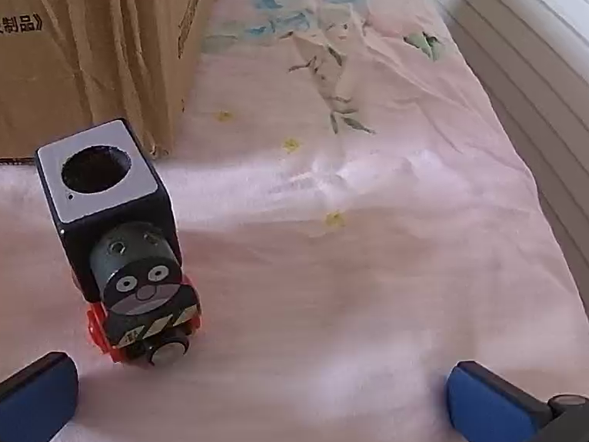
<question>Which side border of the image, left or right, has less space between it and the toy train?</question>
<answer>Left</answer>
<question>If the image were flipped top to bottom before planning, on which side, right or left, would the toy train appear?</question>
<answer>Left</answer>
